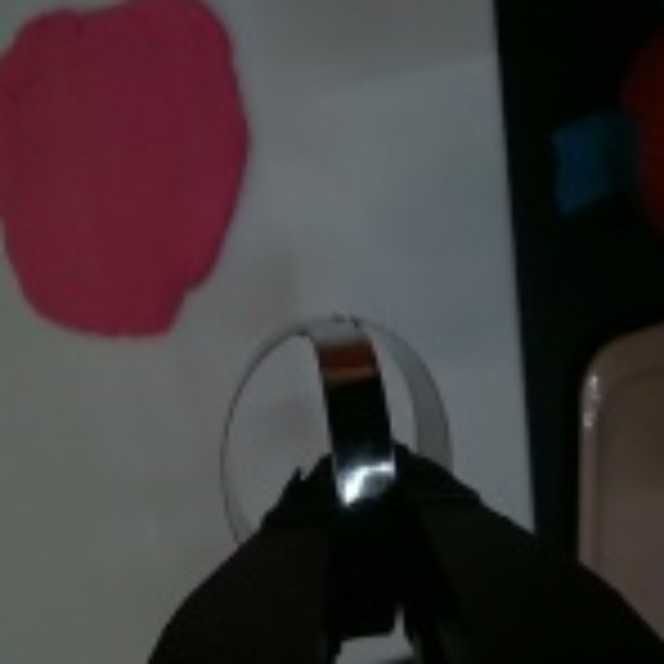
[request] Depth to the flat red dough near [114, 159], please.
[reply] 25.9 cm.
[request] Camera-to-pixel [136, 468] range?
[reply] 27.9 cm.
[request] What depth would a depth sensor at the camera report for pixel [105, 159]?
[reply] 25.9 cm.
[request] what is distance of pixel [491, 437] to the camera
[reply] 29.1 cm.
